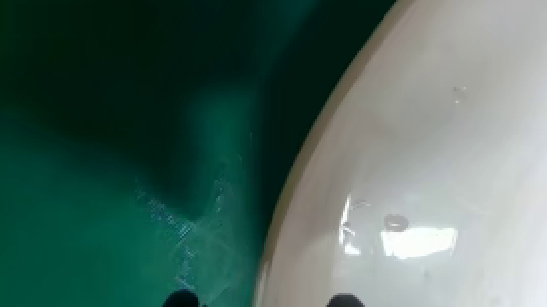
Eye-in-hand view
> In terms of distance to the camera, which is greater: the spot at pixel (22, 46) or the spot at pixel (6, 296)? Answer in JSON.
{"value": "spot at pixel (6, 296)"}
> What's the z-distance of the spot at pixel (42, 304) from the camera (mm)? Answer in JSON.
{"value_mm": 120}
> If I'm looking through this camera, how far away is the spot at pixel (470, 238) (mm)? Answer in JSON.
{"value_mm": 111}
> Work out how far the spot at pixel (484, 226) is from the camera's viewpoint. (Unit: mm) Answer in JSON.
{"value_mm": 111}
